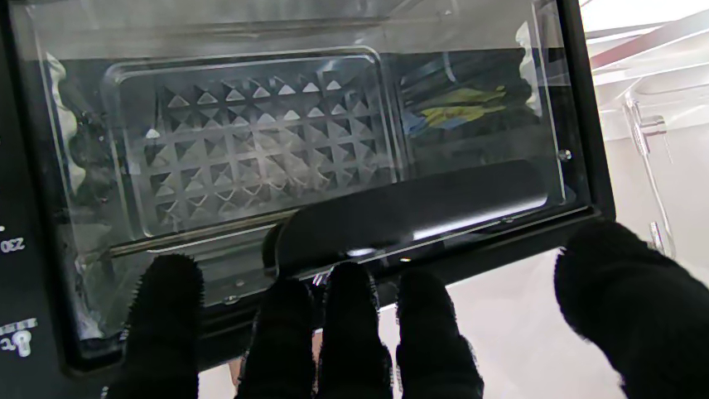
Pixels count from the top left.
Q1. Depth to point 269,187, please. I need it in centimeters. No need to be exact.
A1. I'd estimate 19 cm.

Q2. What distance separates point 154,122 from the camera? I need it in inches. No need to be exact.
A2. Looks like 7 in.

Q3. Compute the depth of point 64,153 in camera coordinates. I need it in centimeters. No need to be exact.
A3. It's about 16 cm away.

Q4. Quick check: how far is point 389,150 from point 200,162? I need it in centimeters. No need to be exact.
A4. Just about 8 cm.

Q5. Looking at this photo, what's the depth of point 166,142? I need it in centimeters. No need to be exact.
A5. 18 cm from the camera.

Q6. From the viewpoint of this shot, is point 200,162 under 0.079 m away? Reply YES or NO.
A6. NO

